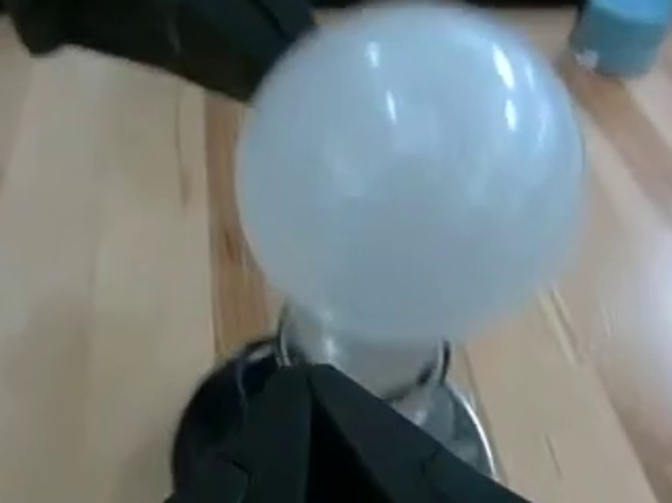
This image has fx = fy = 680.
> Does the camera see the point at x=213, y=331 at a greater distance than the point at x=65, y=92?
No
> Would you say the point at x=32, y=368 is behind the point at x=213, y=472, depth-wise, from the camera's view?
Yes
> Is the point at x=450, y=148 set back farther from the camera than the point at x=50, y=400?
No
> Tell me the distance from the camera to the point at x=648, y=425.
Relative to the camera, the point at x=648, y=425 sits at a depth of 24.2 centimetres.
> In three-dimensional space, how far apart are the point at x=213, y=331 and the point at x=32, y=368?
The Euclidean distance from the point at x=213, y=331 to the point at x=32, y=368 measures 6.6 centimetres.
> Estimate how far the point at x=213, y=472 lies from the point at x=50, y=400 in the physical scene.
The distance of the point at x=50, y=400 from the point at x=213, y=472 is about 17.6 centimetres.
